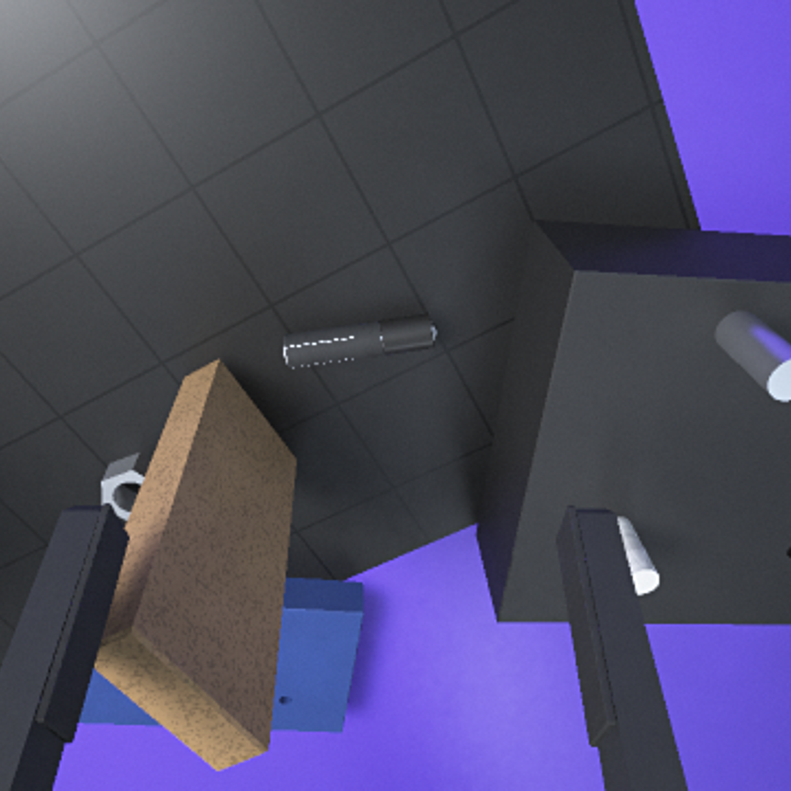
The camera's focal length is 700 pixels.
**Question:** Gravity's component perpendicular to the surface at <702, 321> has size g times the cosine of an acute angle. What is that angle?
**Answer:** 0 degrees.

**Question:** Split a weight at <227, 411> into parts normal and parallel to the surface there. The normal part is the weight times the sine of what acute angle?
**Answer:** 0 degrees.

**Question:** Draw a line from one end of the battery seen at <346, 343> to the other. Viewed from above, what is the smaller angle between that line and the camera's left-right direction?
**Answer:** 7 degrees.

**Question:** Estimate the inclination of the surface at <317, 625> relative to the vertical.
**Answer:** 90 degrees.

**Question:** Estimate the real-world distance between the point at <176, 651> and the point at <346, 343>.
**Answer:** 3.9 inches.

